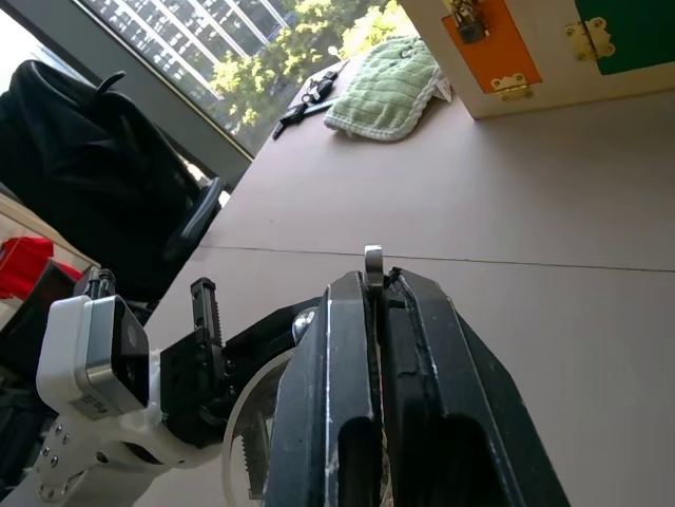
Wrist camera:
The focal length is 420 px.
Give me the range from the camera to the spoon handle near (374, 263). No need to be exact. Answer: 95 mm
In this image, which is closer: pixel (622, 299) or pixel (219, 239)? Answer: pixel (622, 299)
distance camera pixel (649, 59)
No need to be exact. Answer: 243 mm
